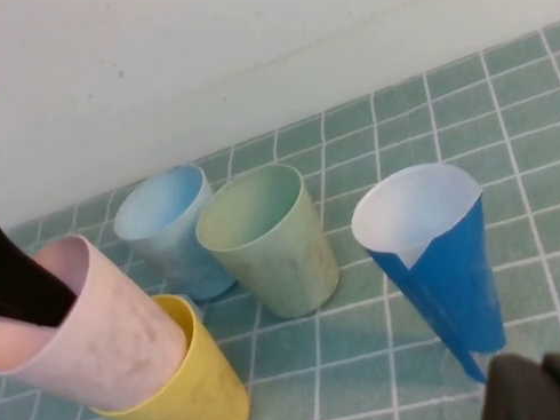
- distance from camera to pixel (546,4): 23.2in
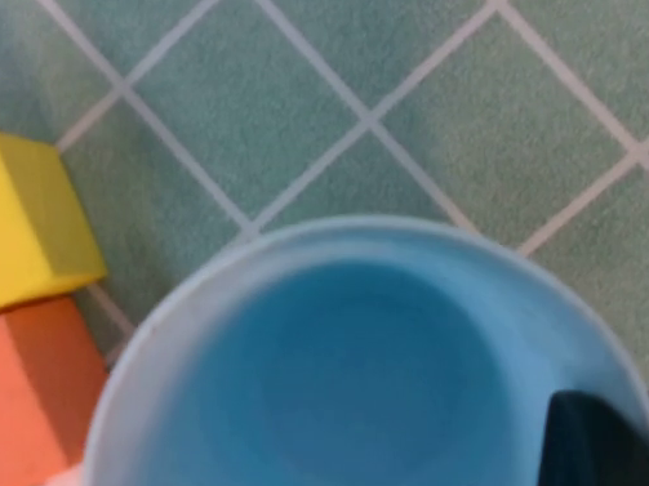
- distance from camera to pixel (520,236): 8.3in
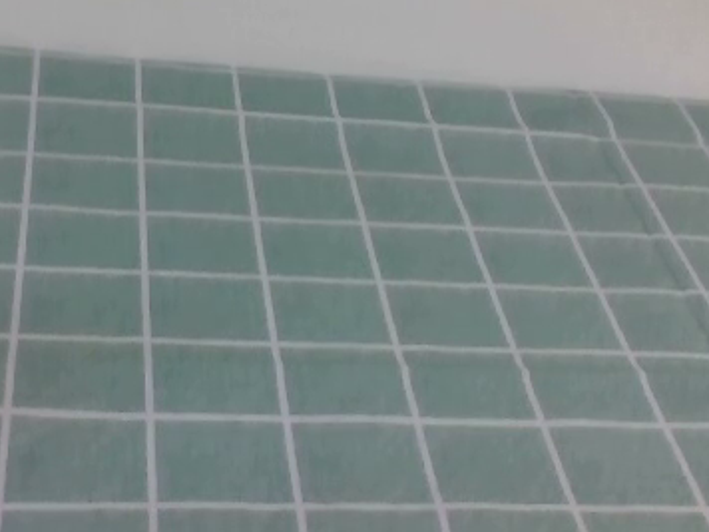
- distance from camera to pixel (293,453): 17.0in
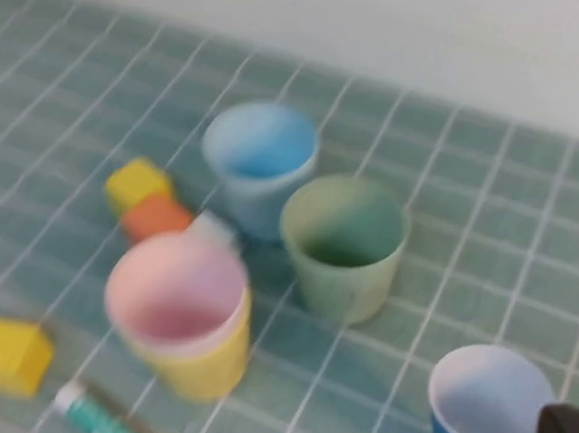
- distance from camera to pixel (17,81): 26.6in
